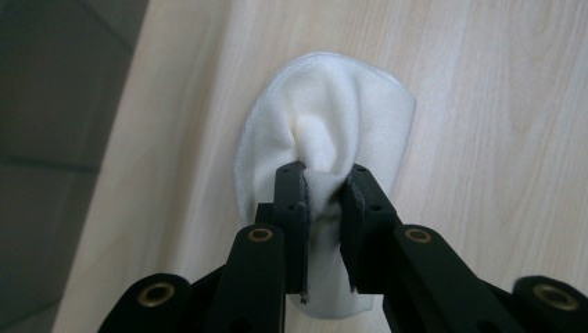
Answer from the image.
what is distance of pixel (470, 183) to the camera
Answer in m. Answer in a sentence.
In this image, the depth of pixel (470, 183) is roughly 0.141 metres.
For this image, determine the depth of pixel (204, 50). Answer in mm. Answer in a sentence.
In this image, the depth of pixel (204, 50) is roughly 147 millimetres.
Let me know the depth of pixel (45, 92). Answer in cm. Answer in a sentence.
From the lens, pixel (45, 92) is about 9.8 centimetres away.
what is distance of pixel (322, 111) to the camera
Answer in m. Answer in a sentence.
The range from the camera to pixel (322, 111) is 0.113 metres.
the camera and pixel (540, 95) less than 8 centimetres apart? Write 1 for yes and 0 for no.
0
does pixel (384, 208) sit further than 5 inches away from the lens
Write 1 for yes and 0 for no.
0
